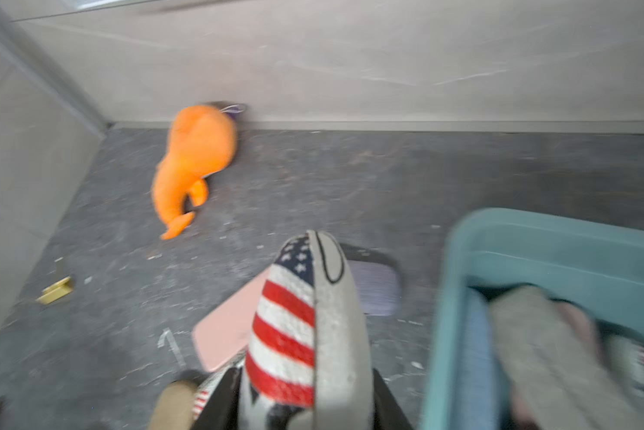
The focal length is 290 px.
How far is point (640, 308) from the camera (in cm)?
25.9
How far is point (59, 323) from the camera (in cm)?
50.3
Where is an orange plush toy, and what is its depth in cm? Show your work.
Position in the image: (202, 131)
Edges: (169, 238), (213, 107)
Size in the image = √((213 − 169)² + (238 − 107)²) = 138 px
Real size ≈ 22.7 cm
Depth = focal length × real size / size in the image = 290 × 22.7 / 138 = 47.7 cm
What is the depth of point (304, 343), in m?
0.066
